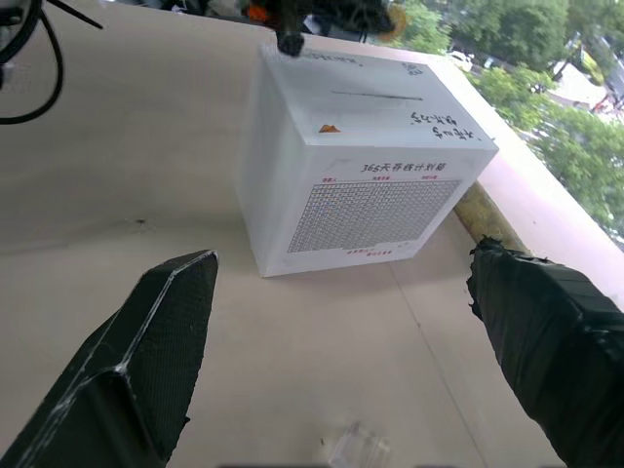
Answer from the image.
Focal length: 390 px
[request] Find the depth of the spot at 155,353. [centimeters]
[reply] 6.6cm
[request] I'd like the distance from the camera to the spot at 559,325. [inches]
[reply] 2.7in
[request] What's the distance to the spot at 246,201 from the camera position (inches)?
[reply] 13.7in
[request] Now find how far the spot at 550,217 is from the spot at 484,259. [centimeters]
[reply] 52.7cm
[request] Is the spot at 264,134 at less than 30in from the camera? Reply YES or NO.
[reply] YES
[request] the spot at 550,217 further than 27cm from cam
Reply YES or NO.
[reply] YES
